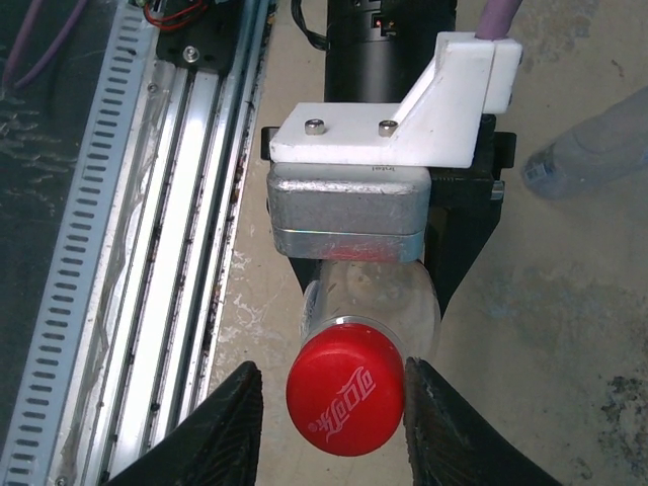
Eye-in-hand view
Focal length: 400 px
Q: How far must the end effector move forward until its tips are level with the metal rail located at x=153, y=203? (Unit: m) Tell me briefly.
A: Around 0.268 m to go.
Q: Give the distance from the end effector fingertips to the red cap located at x=346, y=389. (Unit: m) Tell me briefly.
A: Close to 0.005 m.
